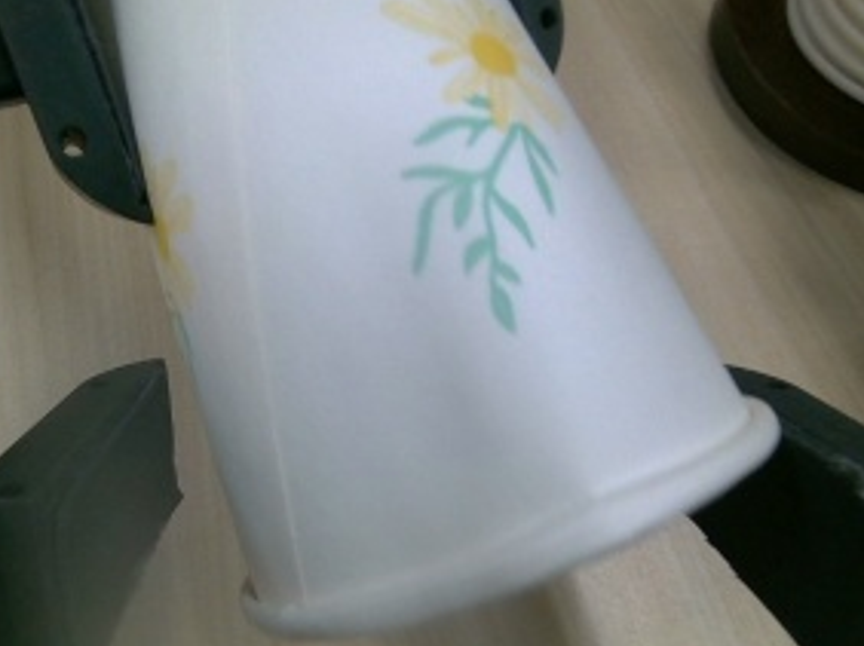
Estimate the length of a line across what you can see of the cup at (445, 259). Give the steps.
True size ~ 4.9 cm
Edge pixels: (180, 327), (631, 212)
Apparent size = sqrt((631 - 180)**2 + (327 - 212)**2) = 465 px
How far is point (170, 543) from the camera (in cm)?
14.5
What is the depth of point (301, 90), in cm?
6.4
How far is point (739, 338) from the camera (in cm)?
15.6
